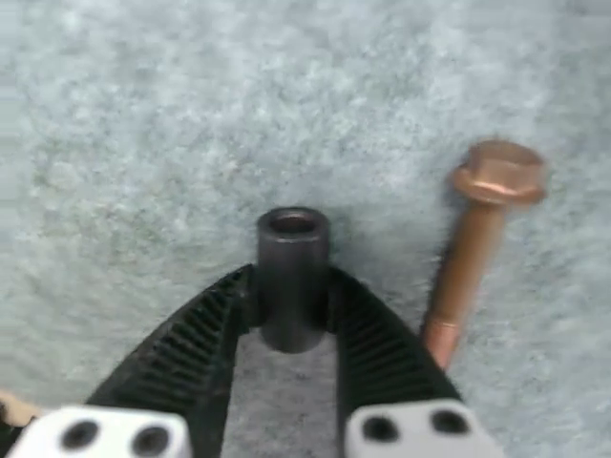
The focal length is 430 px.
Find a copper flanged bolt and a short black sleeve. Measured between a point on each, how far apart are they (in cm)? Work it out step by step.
Copper flanged bolt: at (475, 250), depth: about 10.9 cm
Short black sleeve: at (291, 252), depth: about 9.9 cm
Gap in the image plane: about 4.6 cm
Depth gap = 10.9 - 9.9 = 1.0 cm
Total distance = sqrt(gap in the image plane^2 + depth gap^2) = sqrt(4.6^2 + 1.0^2) = 4.7 cm
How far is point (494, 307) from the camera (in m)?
0.123
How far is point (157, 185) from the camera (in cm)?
10.6
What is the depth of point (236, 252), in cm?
11.4
